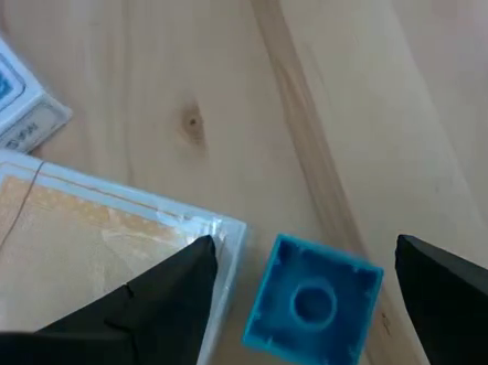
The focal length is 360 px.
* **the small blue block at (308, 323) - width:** 34 millimeters
